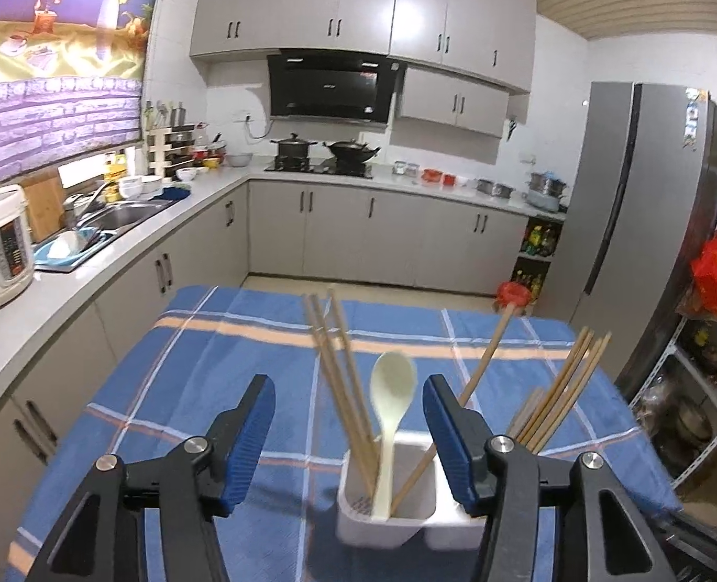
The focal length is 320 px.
Need depth of the point at 171,101 from the camera. Report lengths in m. Reply in plain English. Answer: 1.57 m.
The point at 210,225 and the point at 259,82: which of them is farther from the lens? Reply in plain English. Answer: The point at 259,82, it's more distant.
please estimate depth for the point at 520,124
Report lengths in m. Reply in plain English. Answer: Close to 2.22 m.
Is the distance from the camera to the point at 397,104 greater than the distance to the point at 97,315? Write 1 for yes and 0 for no. Answer: 1
